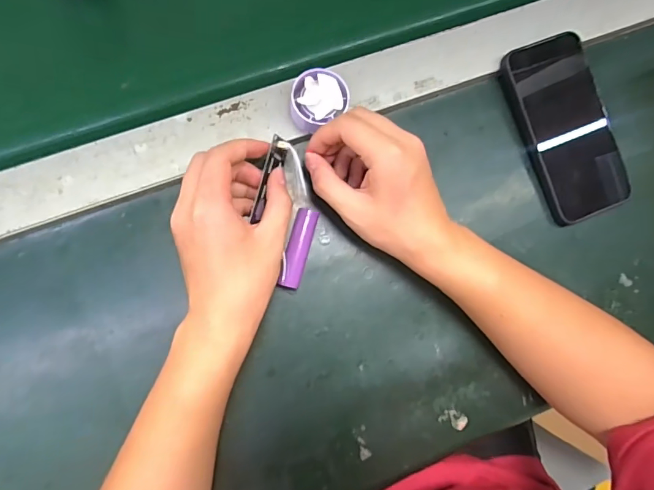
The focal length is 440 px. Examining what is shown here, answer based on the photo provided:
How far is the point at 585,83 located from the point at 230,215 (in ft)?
1.100

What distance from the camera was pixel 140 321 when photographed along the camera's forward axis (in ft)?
1.146

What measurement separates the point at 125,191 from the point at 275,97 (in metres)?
0.144

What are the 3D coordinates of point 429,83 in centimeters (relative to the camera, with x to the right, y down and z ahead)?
(9.0, -14.2, 38.1)

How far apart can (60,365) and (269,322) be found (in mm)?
165

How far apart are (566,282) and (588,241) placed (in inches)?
1.83

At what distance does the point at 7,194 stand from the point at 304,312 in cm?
25.0

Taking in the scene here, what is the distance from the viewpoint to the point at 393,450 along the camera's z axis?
1.209ft

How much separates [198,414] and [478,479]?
29.6cm

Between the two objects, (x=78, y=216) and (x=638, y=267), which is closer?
(x=78, y=216)

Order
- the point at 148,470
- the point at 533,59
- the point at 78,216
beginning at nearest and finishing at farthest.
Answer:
the point at 148,470, the point at 78,216, the point at 533,59

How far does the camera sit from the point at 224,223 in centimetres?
28.9

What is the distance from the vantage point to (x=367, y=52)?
0.387 m

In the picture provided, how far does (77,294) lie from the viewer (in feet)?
1.129

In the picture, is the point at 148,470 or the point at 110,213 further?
the point at 110,213

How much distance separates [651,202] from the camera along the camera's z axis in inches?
15.89

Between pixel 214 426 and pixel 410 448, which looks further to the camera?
pixel 410 448

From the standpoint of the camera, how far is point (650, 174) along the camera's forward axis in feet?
1.311

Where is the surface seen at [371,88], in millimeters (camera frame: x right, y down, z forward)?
(39, -136, 380)

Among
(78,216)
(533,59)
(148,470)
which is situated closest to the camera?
(148,470)

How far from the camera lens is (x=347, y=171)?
36.4 centimetres

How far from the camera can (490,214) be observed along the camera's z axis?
399 mm

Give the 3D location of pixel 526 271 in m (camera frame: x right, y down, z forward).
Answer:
(0.159, 0.022, 0.345)
